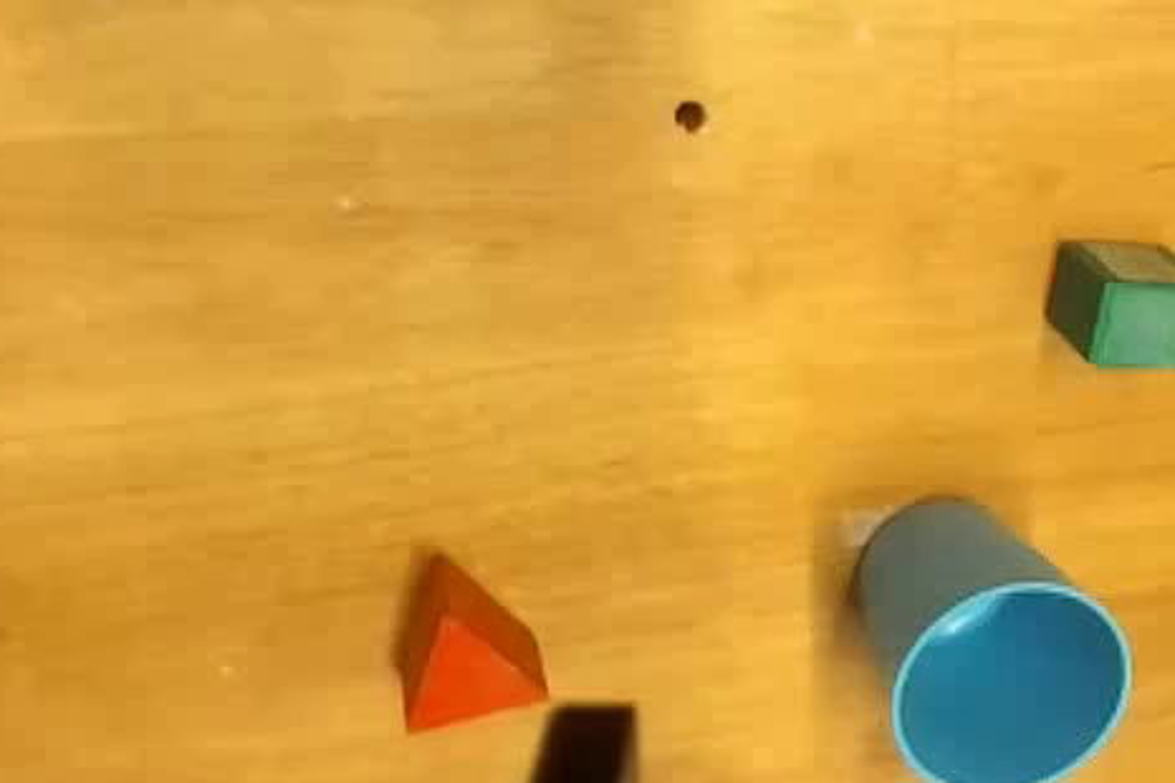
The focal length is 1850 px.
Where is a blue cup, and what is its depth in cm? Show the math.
Pixel: (999, 647)
Edge pixels: (860, 561), (1087, 757)
Size in the image = √((1087 - 860)² + (757 - 561)²) = 300 px
Physical size ≈ 10.4 cm
Depth = focal length × physical size / size in the image = 1850 × 10.4 / 300 = 64.1 cm
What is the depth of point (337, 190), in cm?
55.0
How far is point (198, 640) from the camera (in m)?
0.61
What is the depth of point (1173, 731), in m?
0.72
